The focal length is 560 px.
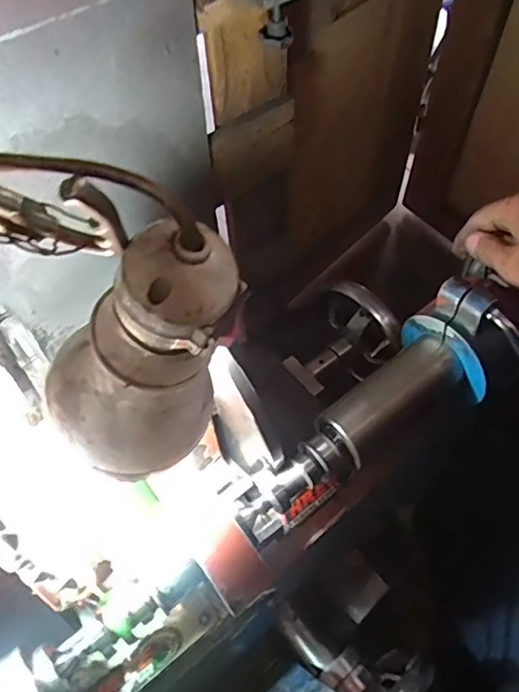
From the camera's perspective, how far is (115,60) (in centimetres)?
50.7

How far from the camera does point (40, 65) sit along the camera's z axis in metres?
0.474

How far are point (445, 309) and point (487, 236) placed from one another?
78 millimetres

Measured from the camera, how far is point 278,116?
2.285ft

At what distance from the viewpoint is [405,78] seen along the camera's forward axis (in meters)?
1.208

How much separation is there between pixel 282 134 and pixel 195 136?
148mm

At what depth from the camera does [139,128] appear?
56.3 cm

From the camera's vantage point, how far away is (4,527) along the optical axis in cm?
25.9

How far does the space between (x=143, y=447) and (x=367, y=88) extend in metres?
1.154

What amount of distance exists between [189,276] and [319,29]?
86.3 cm

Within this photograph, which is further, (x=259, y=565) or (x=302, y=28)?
(x=302, y=28)

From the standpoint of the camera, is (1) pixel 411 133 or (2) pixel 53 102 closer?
(2) pixel 53 102

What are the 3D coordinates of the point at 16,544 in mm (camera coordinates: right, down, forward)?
(-110, 90, 262)

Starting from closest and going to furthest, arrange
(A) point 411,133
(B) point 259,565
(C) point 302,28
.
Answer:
(B) point 259,565, (C) point 302,28, (A) point 411,133

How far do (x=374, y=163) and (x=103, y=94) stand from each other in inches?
37.87

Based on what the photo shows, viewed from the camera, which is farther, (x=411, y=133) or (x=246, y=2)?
(x=411, y=133)

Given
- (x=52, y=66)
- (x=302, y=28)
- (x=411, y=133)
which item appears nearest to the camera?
(x=52, y=66)

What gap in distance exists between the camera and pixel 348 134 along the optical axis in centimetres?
128.3

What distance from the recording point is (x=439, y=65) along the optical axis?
1.325 metres

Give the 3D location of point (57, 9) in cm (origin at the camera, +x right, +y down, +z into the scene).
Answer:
(-15.8, -26.5, 45.4)

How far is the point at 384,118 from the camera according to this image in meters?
1.273

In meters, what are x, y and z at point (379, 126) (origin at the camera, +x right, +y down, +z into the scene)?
(0.275, -0.503, 1.284)

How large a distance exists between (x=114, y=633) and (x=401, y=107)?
1.248 metres
